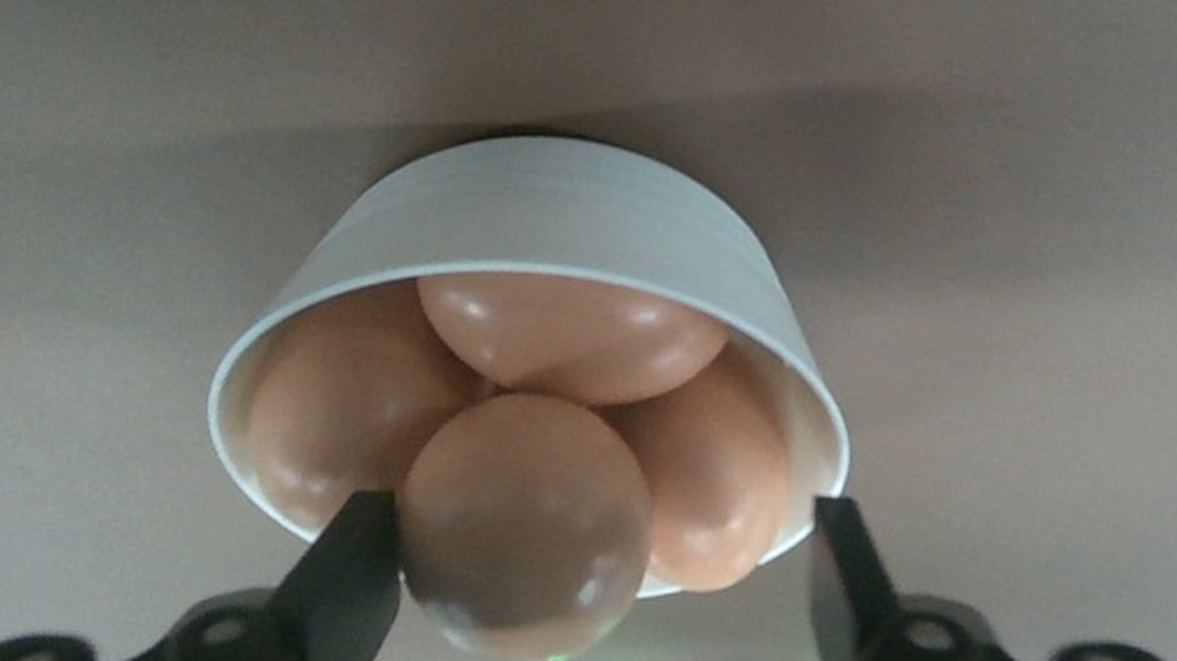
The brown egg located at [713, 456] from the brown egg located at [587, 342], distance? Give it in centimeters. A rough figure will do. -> 4 centimetres
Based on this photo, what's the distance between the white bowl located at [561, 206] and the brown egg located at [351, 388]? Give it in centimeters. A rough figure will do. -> 5 centimetres
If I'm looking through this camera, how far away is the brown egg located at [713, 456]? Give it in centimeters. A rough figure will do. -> 18 centimetres
